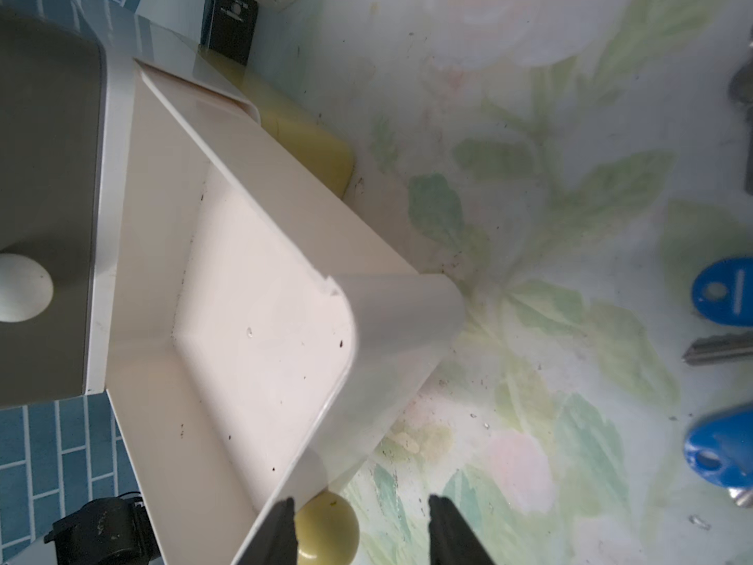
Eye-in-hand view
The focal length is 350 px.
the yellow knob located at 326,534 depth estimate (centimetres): 13
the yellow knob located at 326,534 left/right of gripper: left
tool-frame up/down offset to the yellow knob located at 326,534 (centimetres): 4 down
